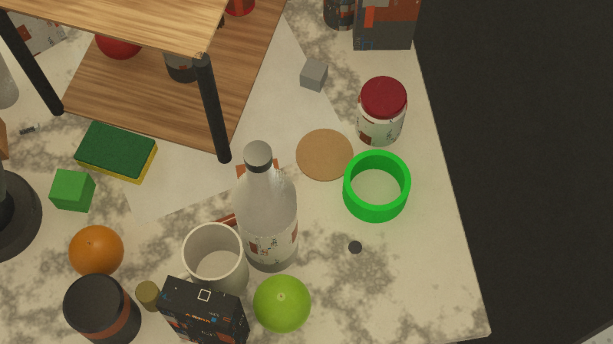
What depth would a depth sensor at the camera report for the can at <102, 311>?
87.7 centimeters
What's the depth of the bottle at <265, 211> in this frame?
82.3 centimeters
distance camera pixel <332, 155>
107.8 centimeters
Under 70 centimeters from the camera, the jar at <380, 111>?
no
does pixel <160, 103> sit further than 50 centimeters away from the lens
yes
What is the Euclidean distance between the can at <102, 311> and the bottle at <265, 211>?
23.9 centimeters
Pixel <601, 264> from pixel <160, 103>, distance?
67.2 centimeters
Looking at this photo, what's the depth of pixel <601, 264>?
98.5 centimeters
